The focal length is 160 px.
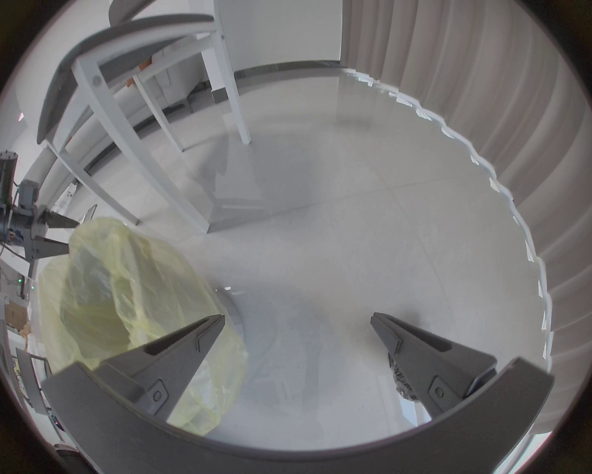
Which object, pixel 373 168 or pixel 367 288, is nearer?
pixel 367 288

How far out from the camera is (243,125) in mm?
467

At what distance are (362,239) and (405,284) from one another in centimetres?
13.7

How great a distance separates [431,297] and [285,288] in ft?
1.047

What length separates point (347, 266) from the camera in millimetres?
319

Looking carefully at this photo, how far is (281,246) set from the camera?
348mm

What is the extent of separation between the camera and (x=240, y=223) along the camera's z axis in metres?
0.381

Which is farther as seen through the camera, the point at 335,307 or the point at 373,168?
the point at 373,168

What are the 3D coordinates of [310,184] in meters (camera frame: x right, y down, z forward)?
(0.037, -0.144, 0.423)

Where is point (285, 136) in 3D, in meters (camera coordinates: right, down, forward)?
(-0.040, -0.378, 0.542)

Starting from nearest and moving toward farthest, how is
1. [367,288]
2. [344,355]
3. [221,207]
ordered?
[344,355] < [367,288] < [221,207]

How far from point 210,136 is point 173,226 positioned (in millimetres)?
476

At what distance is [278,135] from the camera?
0.547m

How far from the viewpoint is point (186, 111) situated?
2.833ft

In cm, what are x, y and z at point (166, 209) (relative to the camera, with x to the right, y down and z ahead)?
(-41.5, -8.7, 42.4)

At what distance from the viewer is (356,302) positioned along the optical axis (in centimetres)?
28.7

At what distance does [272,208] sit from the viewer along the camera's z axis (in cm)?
39.4

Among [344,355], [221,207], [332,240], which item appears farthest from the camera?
[221,207]

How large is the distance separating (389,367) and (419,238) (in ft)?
0.969

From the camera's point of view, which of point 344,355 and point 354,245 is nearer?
point 344,355

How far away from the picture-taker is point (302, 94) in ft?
2.533

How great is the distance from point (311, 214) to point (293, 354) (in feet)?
0.975

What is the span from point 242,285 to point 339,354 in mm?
230
